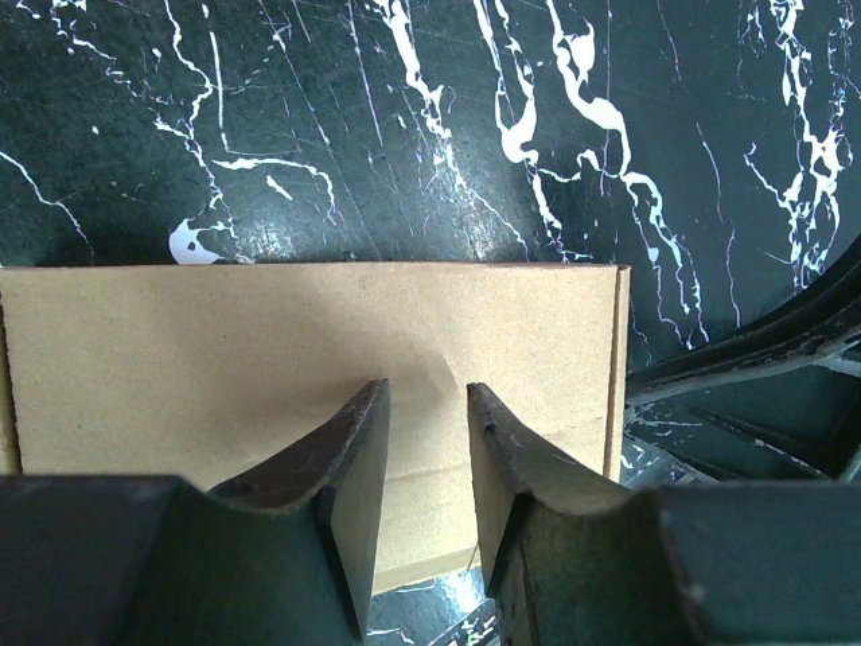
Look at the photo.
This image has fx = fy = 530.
1. what's the side-to-side gap from the fingers to the box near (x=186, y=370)
(Unit: mm)
left: 58
